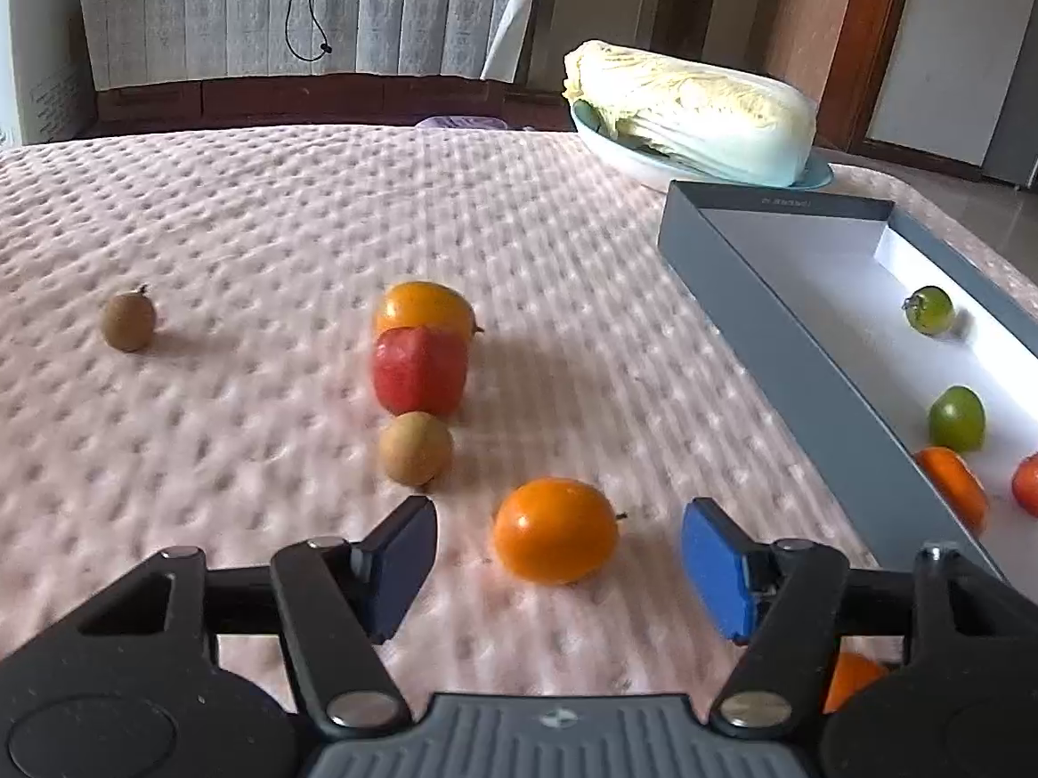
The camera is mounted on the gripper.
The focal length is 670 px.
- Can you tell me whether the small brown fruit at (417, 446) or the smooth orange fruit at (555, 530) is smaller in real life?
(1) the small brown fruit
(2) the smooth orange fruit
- 1
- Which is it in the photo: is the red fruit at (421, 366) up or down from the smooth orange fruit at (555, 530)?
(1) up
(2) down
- 1
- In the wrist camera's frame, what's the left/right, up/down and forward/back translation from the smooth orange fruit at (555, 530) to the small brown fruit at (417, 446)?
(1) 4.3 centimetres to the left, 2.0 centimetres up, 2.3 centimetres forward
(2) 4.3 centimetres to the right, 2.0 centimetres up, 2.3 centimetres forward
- 1
